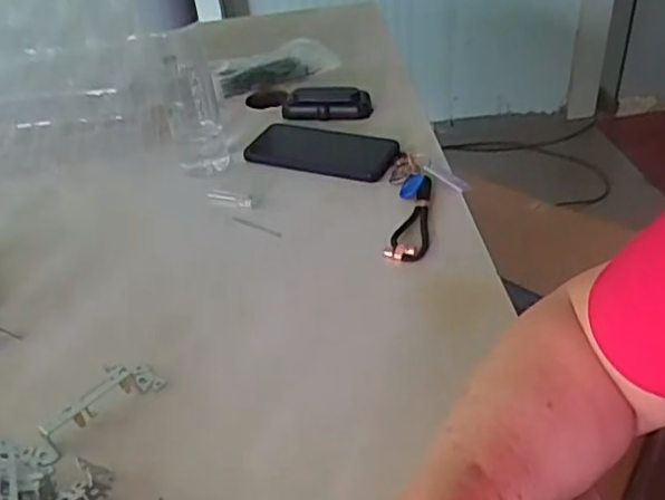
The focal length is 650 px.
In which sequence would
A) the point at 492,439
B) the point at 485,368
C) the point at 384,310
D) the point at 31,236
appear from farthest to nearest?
the point at 31,236 → the point at 384,310 → the point at 485,368 → the point at 492,439

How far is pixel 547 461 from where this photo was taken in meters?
0.35

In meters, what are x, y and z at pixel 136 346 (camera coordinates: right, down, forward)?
(-0.155, 0.077, 0.516)

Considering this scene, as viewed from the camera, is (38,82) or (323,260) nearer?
(323,260)

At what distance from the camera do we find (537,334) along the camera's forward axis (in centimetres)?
39.5

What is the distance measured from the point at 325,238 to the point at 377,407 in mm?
205

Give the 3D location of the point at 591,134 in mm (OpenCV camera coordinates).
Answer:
(940, -419, 2360)

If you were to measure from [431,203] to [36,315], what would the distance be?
1.235 feet

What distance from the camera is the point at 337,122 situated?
79.4 centimetres

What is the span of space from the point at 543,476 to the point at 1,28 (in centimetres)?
64.1

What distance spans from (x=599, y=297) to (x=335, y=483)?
19.9 cm

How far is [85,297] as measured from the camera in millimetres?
563

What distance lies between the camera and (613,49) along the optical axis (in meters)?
2.06

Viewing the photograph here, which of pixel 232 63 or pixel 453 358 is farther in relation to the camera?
pixel 232 63

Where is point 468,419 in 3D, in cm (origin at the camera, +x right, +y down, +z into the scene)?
(7.4, 9.2, 35.4)

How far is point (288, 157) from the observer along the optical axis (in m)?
0.73

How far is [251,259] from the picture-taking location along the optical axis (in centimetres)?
60.9

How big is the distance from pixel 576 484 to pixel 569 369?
0.06 metres

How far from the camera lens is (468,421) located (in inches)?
13.88

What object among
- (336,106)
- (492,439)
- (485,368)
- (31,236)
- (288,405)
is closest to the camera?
(492,439)

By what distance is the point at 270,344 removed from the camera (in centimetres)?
51.8

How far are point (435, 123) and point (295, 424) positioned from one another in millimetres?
2003

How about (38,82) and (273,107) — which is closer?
(38,82)
